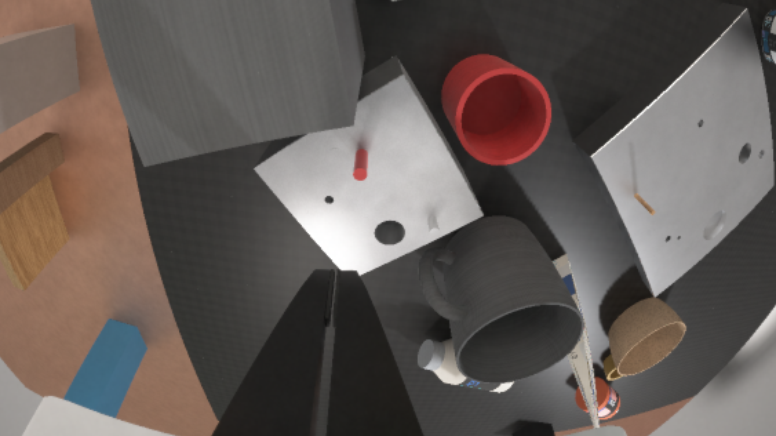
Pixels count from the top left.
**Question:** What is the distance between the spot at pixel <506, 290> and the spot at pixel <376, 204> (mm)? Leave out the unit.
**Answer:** 95

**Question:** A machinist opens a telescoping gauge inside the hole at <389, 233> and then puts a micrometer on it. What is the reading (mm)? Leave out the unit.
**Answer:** 18

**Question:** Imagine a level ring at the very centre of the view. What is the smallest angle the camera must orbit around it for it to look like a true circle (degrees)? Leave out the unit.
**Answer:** 34

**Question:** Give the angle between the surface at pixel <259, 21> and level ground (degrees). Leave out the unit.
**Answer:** 0

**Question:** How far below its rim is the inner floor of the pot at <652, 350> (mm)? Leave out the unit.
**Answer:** 48

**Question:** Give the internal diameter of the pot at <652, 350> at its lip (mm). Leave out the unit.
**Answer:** 98

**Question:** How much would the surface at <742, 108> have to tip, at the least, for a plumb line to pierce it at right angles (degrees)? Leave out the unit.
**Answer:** 0

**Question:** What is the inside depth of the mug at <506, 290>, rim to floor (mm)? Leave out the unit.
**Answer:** 93

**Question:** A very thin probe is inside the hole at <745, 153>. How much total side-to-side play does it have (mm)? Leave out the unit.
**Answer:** 22

